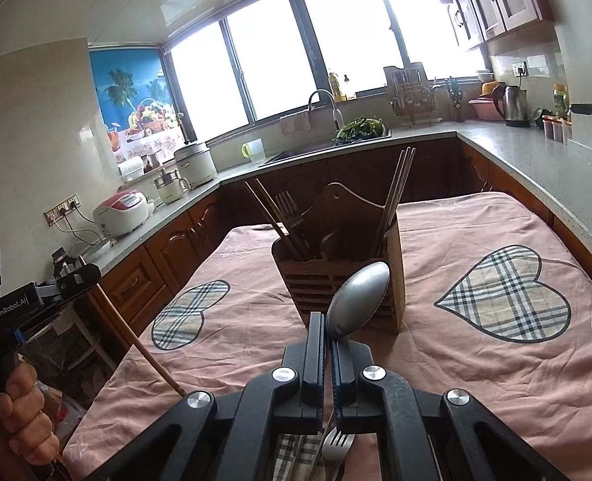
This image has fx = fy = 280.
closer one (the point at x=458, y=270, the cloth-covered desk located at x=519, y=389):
cloth-covered desk located at x=519, y=389
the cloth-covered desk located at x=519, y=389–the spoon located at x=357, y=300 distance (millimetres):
244
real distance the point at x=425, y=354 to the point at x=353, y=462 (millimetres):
151
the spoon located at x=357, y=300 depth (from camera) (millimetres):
103
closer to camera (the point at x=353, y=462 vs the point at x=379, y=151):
point at x=353, y=462
